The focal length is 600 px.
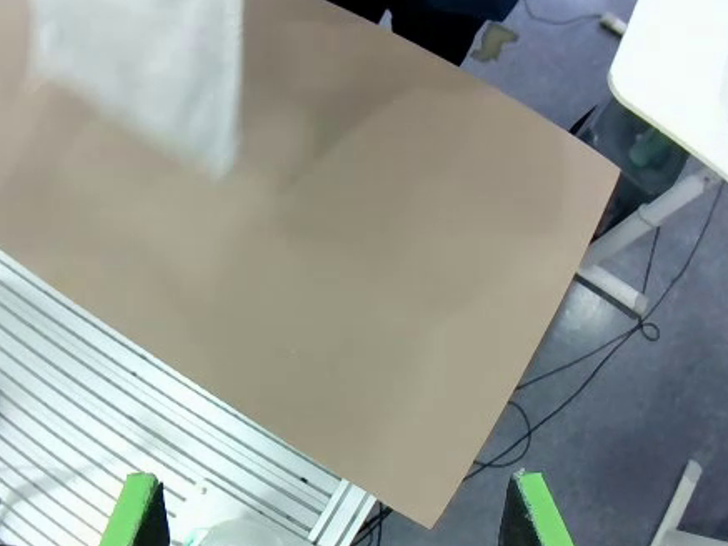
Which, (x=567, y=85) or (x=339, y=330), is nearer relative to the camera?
(x=339, y=330)

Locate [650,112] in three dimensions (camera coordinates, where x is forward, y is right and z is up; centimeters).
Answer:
(91.9, 48.2, 27.7)

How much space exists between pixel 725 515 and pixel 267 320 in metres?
1.713

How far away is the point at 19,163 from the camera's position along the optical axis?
2.609ft

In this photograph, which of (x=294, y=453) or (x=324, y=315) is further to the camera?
(x=294, y=453)

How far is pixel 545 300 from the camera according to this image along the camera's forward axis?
804 millimetres

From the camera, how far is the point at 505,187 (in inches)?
33.25

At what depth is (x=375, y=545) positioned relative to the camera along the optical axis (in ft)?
5.048

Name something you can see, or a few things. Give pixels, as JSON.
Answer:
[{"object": "towel", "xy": [139, 19]}]

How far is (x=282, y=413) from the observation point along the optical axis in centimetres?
73.6

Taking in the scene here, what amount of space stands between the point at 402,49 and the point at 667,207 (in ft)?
2.400

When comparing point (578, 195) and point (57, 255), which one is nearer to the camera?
point (57, 255)

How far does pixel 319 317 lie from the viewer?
772mm

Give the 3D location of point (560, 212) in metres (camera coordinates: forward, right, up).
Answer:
(0.842, 0.284, 0.091)

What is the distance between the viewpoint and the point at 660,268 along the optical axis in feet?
5.911

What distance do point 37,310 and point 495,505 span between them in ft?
4.247

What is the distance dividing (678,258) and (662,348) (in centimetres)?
31.2

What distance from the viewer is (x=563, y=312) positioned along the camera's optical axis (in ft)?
5.704
